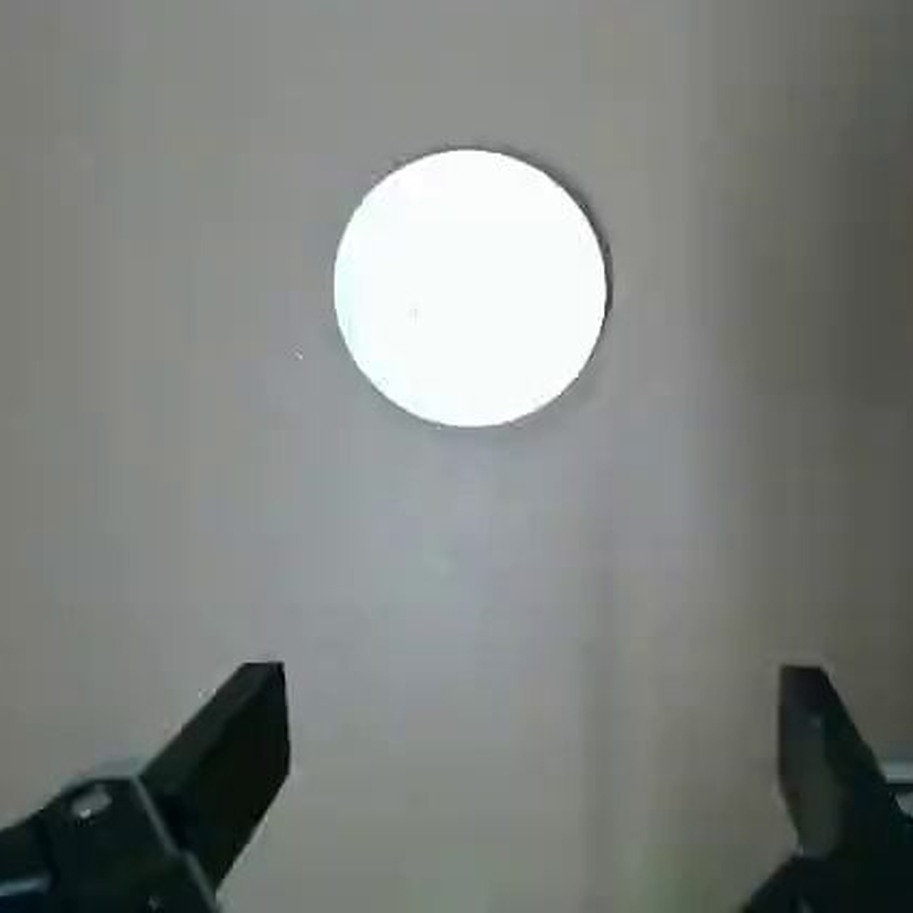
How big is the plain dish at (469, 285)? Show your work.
Physical size ≈ 18.7 cm
Edges: (471, 150), (471, 426)
Apparent size = 426 - 150 = 276 px
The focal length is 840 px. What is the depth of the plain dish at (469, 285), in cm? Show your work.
Depth = focal length · physical size / apparent size = 840 · 18.7 / 276 = 56.9 cm
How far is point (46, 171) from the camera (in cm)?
58.3
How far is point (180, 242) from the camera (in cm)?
58.7
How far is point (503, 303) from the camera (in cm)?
58.2
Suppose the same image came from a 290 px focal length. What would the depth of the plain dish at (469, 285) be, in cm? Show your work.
Depth = focal length · physical size / apparent size = 290 · 18.7 / 276 = 19.6 cm
